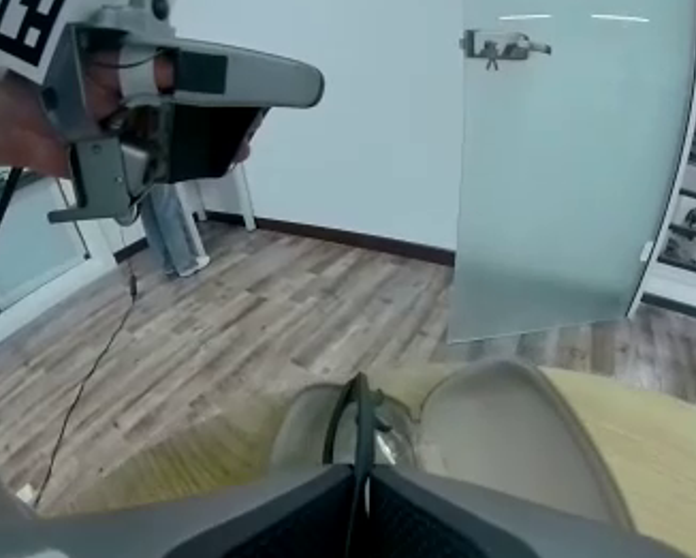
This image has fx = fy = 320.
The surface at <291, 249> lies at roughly 2.18m from the camera.
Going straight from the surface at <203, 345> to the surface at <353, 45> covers 1.63m.
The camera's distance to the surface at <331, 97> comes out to 1.68m.
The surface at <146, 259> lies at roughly 2.36m from the camera.
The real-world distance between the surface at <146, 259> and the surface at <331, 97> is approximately 1.85m.
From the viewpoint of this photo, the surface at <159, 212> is 1.91m away.
